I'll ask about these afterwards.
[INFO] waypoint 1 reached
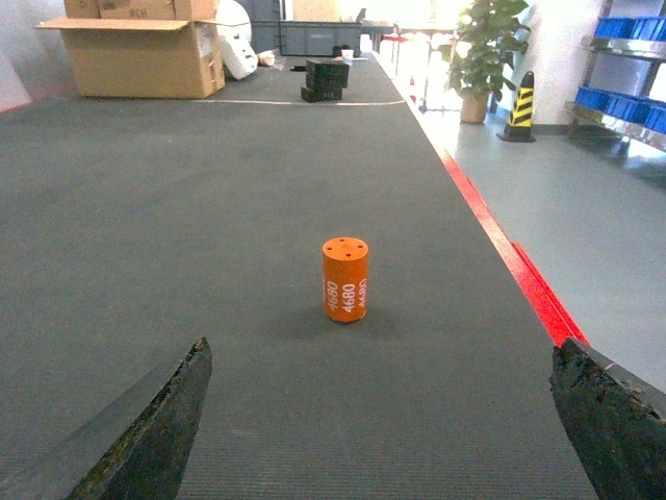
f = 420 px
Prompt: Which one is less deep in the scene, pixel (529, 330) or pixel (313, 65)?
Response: Pretty sure it's pixel (529, 330).

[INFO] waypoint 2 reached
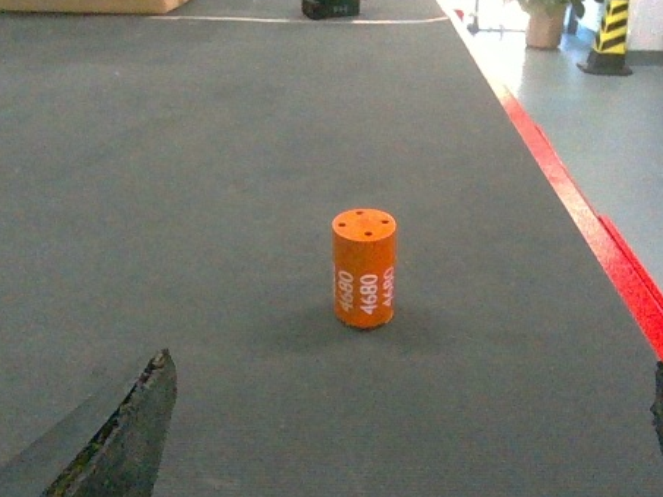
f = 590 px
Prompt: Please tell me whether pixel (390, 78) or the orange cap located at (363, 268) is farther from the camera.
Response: Pixel (390, 78) lies farther out.

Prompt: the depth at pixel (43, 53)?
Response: I'd estimate 45.8 inches.

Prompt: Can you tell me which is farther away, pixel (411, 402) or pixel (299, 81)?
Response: Pixel (299, 81) is farther.

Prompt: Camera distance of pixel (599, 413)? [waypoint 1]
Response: I'd estimate 3.3 inches.

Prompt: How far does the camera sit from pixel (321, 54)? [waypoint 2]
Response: Its depth is about 45.3 inches.

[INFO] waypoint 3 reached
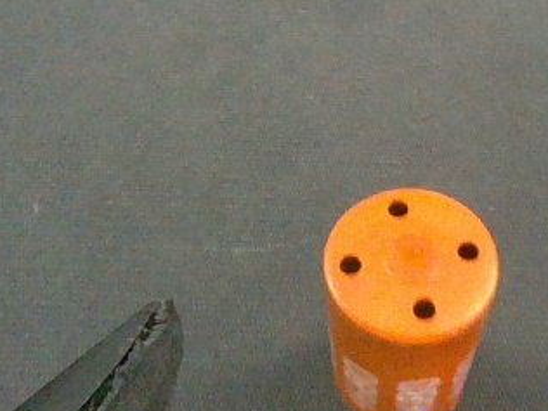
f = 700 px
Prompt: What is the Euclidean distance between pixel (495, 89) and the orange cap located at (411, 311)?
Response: My estimate is 7.3 inches.

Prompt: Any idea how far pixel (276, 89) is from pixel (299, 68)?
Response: That's roughly 0.7 inches.

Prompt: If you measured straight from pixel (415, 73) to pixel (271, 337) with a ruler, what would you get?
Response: Looks like 5.9 inches.

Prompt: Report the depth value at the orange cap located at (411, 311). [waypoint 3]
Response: I'd estimate 6.6 inches.

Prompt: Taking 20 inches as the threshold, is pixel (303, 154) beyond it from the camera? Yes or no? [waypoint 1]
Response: Yes

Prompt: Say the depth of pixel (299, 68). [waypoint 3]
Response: 13.3 inches from the camera.

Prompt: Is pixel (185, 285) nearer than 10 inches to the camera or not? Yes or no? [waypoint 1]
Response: No

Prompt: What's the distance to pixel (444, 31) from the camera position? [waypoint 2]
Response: The depth is 52.4 inches.

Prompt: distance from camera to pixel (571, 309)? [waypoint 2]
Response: Estimated at 17.9 inches.

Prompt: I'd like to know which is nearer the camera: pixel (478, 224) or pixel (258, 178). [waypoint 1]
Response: Pixel (478, 224) is closer.

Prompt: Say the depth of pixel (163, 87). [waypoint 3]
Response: Around 13.3 inches.

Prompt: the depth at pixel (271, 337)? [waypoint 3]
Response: I'd say 10.0 inches.

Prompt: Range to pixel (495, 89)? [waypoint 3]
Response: About 12.6 inches from the camera.

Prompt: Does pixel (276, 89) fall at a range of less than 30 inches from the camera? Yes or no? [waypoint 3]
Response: Yes

